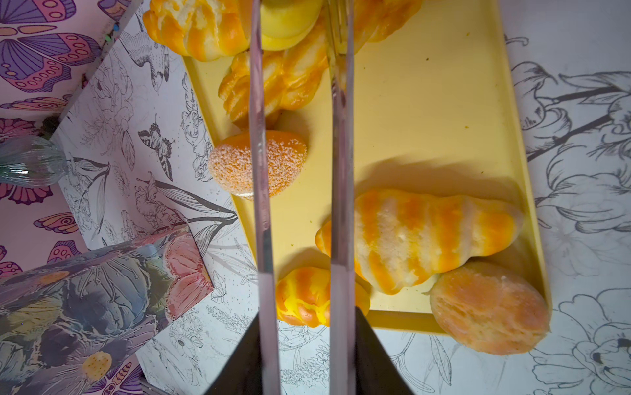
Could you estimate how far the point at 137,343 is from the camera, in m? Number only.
0.274

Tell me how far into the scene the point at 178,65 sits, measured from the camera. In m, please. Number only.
0.281

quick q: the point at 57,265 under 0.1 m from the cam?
no

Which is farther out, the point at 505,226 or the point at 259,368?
point at 505,226

